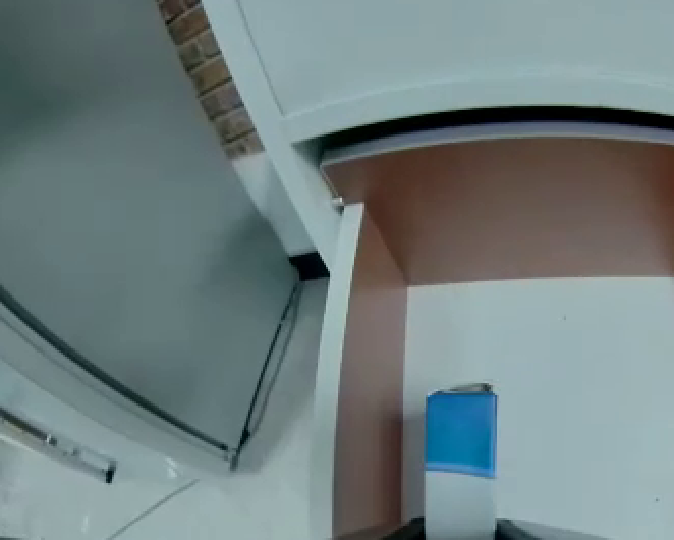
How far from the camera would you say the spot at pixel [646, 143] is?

The camera is 11.0 centimetres from the spot at pixel [646, 143].

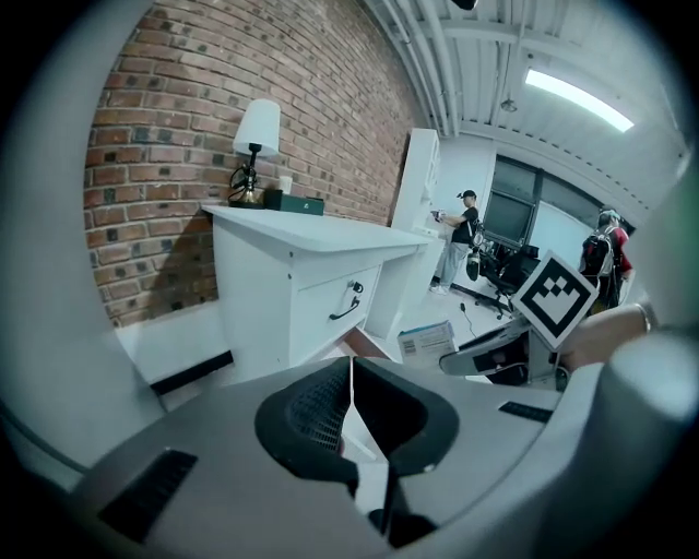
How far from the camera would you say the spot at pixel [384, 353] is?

The camera is 57.2 centimetres from the spot at pixel [384, 353].

